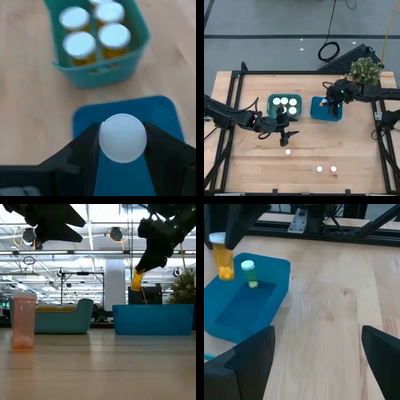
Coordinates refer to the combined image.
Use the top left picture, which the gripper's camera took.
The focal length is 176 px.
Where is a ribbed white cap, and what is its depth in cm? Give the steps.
Location: (123, 138)
Endpoints: (123, 113), (123, 163)
Apparent size = 163 − 113 = 50 px
Actual size ≈ 2.6 cm
Distance from the camera = focal length × actual size ÷ apparent size = 176 × 2.6 ÷ 50 = 9.2 cm
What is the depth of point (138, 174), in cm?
24.1
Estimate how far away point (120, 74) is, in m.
0.276
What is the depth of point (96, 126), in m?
0.097
